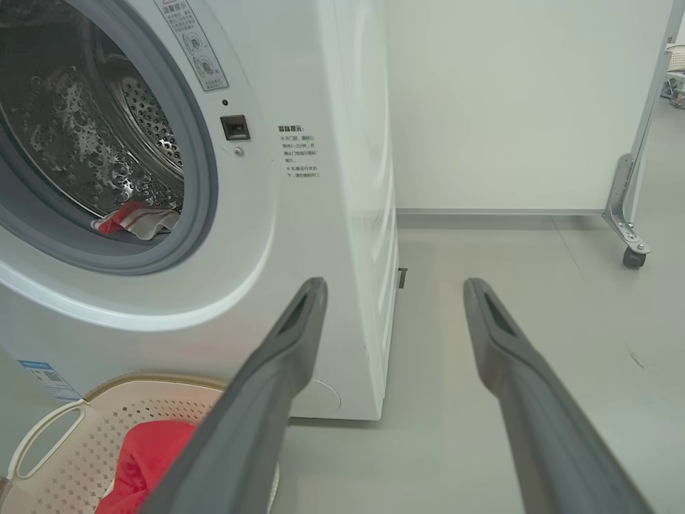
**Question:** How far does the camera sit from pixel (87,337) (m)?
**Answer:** 0.500 meters.

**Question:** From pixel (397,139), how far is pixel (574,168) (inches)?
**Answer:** 17.4 inches.

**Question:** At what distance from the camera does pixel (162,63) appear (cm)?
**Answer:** 29.0 centimeters.

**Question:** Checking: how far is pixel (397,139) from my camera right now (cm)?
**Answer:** 86.3 centimeters.

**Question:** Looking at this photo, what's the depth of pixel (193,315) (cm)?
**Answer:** 45.3 centimeters.

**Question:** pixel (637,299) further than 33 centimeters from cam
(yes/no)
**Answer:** Yes.

